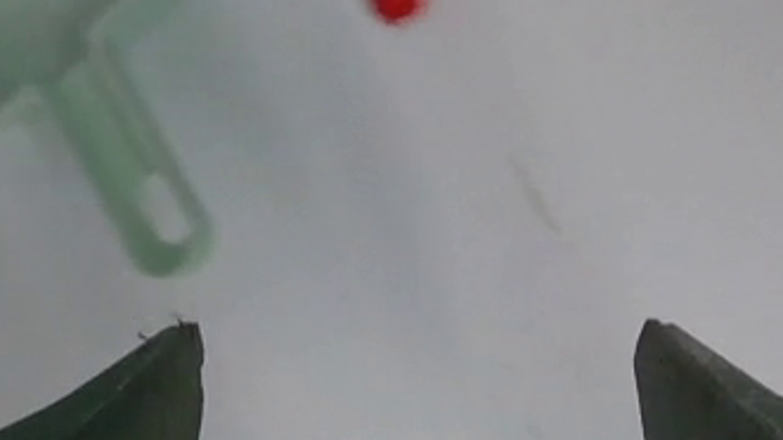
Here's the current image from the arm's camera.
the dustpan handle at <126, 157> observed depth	0.326 metres
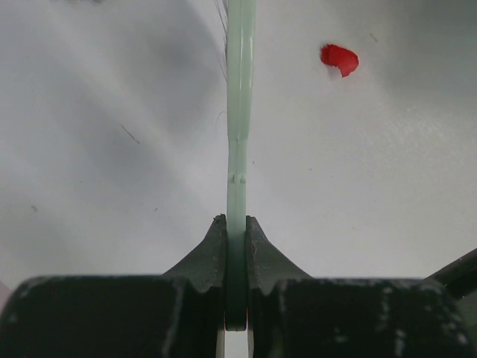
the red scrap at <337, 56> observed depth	0.251 metres
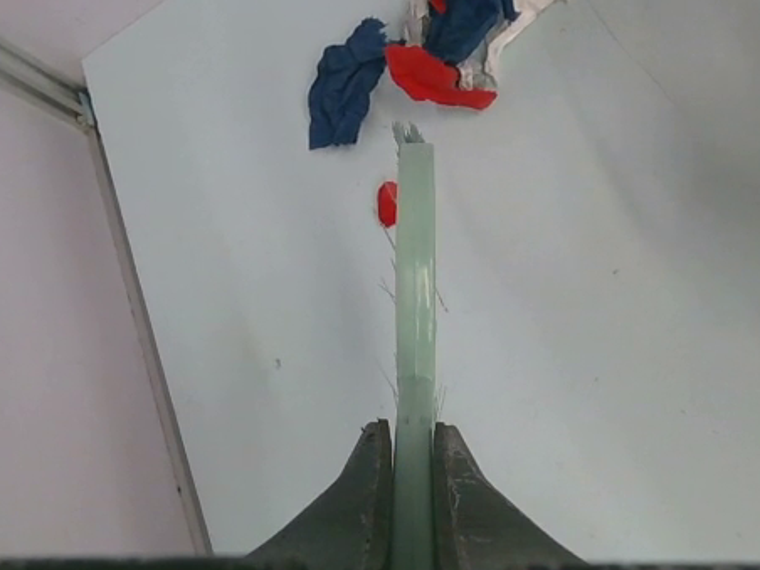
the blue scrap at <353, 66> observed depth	0.506 metres
